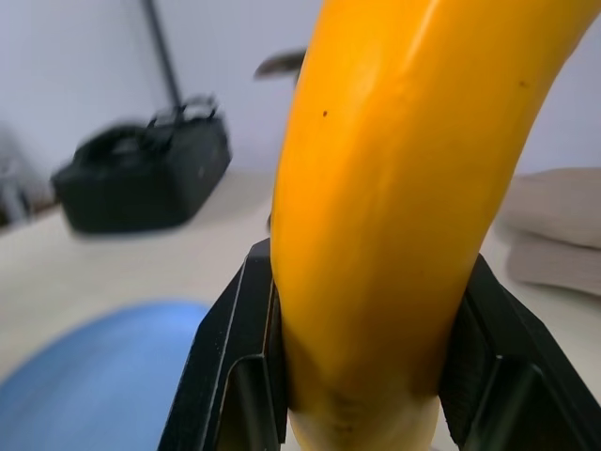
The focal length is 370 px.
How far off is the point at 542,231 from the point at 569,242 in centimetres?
2.2

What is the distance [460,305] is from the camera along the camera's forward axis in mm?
62

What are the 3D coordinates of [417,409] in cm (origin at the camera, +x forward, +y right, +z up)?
(7.0, 2.3, -3.5)

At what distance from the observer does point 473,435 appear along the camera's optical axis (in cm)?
6.1

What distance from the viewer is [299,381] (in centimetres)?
6.5

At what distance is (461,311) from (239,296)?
1.47 inches

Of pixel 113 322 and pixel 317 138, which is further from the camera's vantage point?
pixel 113 322

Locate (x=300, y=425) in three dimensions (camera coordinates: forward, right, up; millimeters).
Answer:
(72, 1, -39)

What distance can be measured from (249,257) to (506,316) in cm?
4.5

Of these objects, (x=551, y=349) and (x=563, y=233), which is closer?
(x=551, y=349)

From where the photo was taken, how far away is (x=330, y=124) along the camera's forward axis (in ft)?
0.177

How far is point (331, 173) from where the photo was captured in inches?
2.09

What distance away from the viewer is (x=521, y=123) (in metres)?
0.055

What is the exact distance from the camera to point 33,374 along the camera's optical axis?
297 millimetres

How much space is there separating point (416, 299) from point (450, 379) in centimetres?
2.2

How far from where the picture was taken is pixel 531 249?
0.329m

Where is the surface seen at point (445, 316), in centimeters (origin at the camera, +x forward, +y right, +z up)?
(5.9, 2.4, -1.5)

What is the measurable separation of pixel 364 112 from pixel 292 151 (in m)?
0.013

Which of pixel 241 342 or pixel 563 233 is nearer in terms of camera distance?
pixel 241 342

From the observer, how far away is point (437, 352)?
6.3 cm

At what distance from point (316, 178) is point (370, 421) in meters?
0.045
